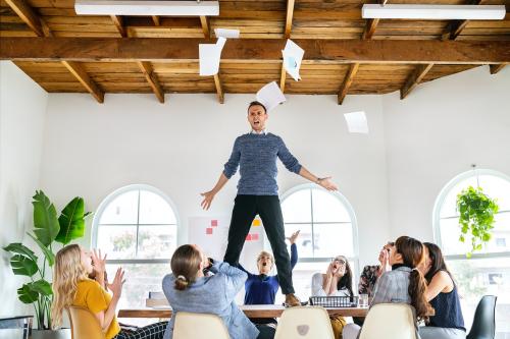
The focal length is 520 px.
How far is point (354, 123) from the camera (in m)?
4.230
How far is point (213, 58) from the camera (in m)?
4.180
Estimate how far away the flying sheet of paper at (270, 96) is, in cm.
367.4
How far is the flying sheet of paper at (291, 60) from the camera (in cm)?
428.5
